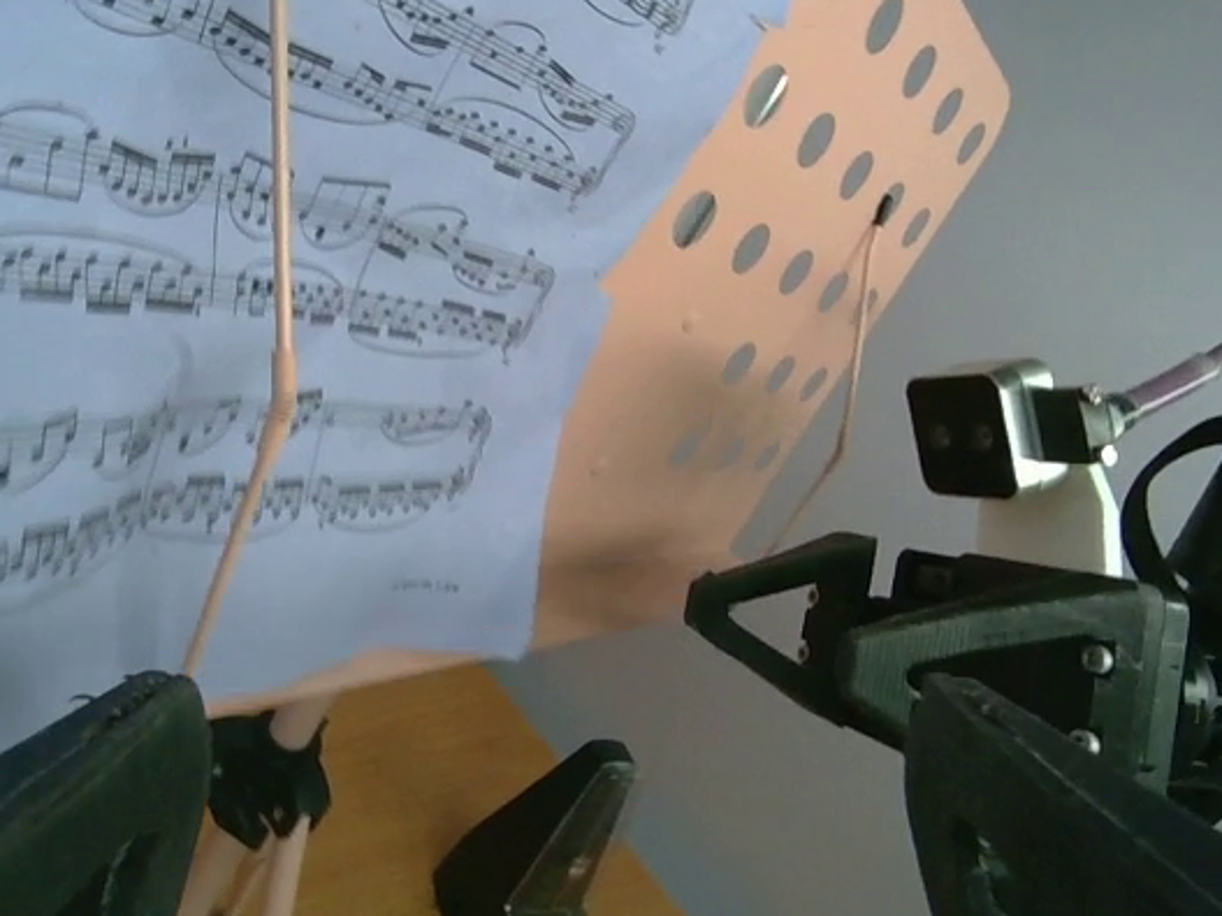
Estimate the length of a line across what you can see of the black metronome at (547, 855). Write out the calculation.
Actual span ≈ 10.5 cm
Endpoints: (471, 830), (594, 871)
Apparent span = √((594 − 471)² + (871 − 830)²) = 130 px
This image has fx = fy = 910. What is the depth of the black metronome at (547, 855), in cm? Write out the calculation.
Depth = focal length × actual span / apparent span = 910 × 10.5 / 130 = 73.5 cm
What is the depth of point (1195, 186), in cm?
73.9
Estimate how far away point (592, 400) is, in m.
0.311
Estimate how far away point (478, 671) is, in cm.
103.2
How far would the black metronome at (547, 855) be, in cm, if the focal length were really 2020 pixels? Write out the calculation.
Depth = focal length × actual span / apparent span = 2020 × 10.5 / 130 = 163.2 cm
